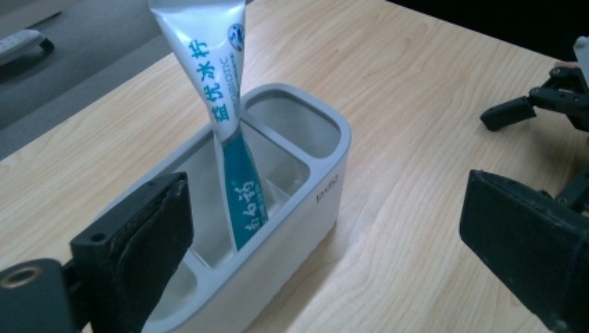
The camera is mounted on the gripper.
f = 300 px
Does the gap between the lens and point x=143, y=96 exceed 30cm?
yes
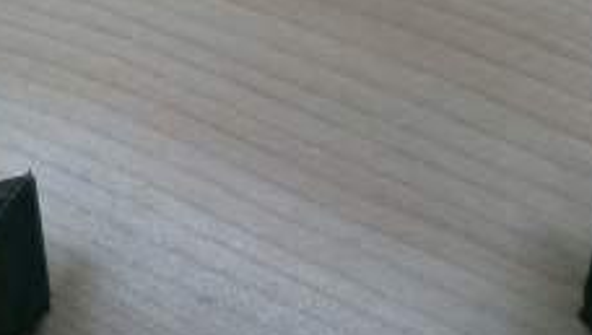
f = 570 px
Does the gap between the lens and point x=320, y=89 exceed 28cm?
no
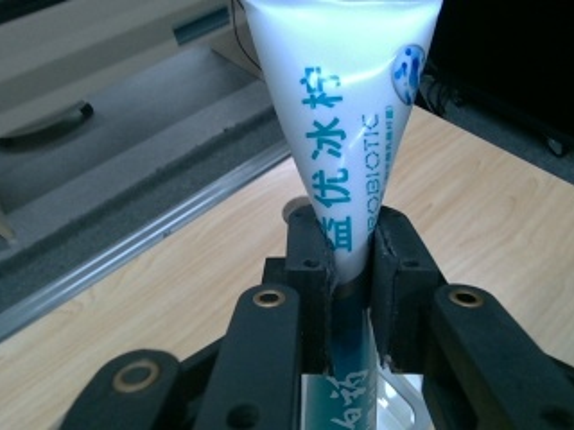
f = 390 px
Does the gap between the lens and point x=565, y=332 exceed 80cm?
no
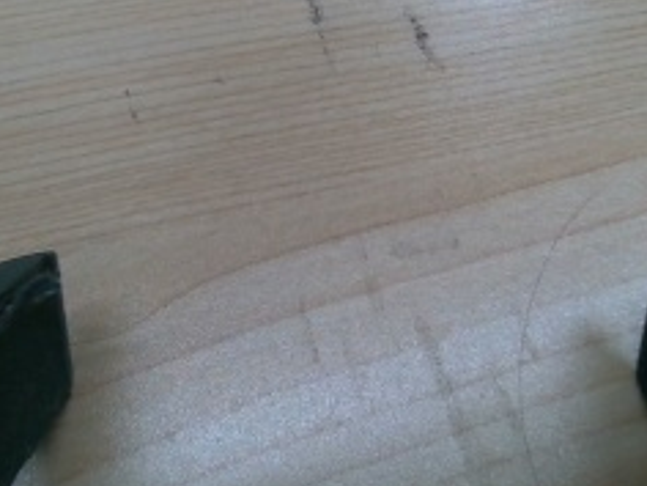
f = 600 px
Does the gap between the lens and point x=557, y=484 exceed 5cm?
yes
